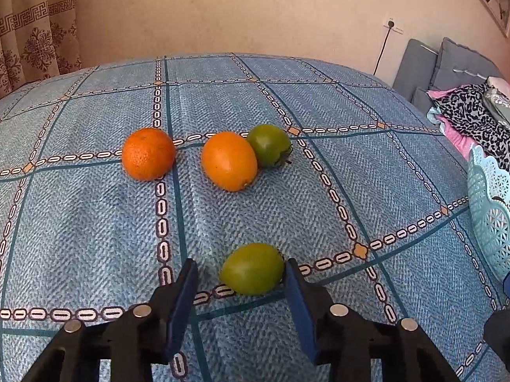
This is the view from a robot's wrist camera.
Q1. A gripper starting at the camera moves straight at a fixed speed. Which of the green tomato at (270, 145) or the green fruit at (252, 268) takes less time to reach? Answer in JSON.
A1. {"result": "the green fruit"}

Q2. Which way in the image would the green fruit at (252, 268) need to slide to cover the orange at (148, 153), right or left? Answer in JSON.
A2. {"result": "left"}

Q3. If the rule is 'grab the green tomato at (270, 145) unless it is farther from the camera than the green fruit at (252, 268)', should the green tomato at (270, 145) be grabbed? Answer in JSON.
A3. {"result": "no"}

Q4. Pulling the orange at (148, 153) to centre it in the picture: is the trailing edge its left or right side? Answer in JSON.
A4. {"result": "left"}

